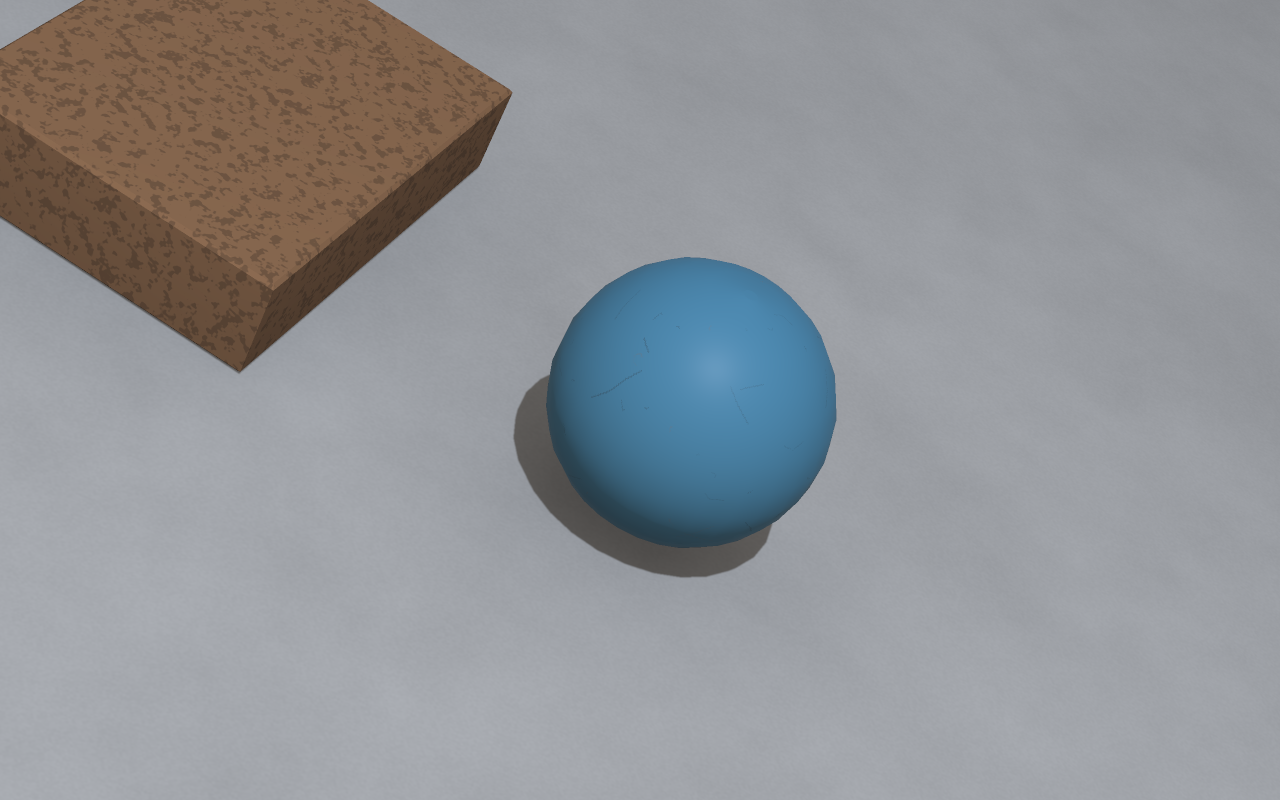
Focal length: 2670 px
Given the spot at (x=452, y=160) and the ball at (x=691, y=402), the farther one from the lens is the spot at (x=452, y=160).
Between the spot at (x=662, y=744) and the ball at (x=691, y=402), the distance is 63 mm.
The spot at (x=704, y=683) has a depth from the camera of 507 mm.
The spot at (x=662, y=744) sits 490 mm from the camera.
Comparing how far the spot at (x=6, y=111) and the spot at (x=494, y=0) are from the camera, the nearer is the spot at (x=6, y=111).
